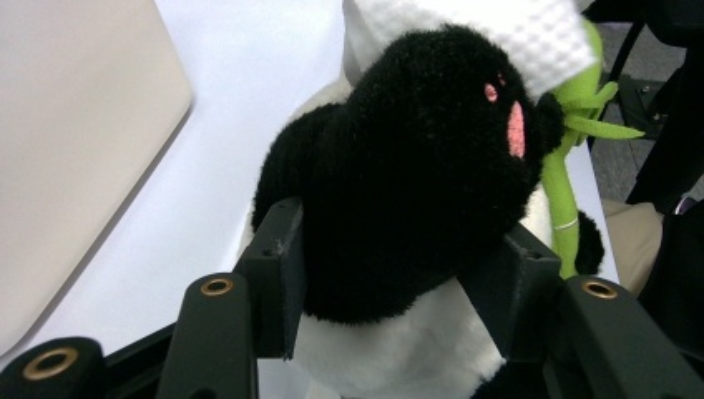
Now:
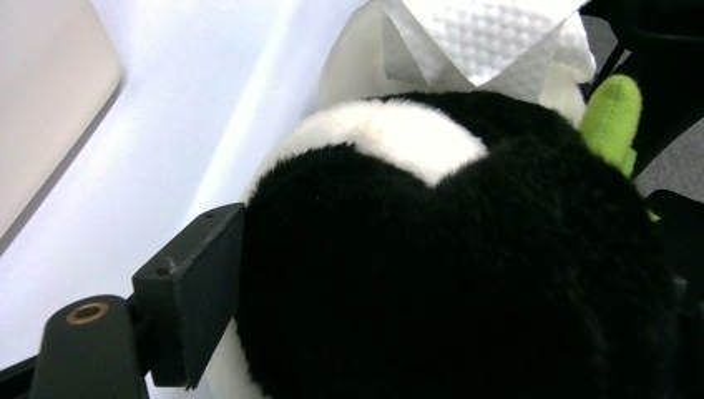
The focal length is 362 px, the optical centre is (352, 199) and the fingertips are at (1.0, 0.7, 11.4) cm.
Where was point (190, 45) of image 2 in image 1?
[246, 71]
